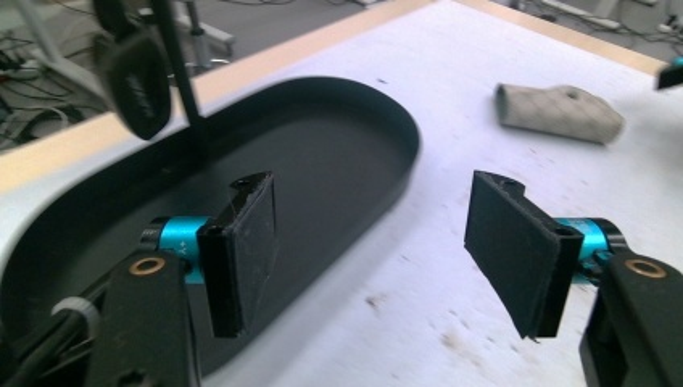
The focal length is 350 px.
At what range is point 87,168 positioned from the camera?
11.02 inches

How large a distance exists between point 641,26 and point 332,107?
103.48 inches

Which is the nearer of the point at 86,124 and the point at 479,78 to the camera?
the point at 86,124

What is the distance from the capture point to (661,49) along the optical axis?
1.888 metres

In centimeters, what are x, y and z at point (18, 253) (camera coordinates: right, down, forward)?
(-17.9, 3.3, 19.2)

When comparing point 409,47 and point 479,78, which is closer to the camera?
point 479,78

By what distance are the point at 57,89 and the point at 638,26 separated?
2958 mm

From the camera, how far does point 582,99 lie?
0.337 m

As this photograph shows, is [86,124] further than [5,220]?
Yes

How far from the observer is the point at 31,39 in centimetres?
146.2

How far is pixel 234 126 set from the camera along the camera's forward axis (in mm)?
301

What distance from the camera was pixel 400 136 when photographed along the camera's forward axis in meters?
0.311

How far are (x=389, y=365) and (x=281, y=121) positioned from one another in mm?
224

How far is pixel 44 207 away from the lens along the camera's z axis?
20.7 cm

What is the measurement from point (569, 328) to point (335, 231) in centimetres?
16.1

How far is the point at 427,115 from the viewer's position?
352 millimetres

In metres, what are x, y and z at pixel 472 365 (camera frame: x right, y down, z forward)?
(0.075, 0.098, 0.199)

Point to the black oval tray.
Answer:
[408, 152]
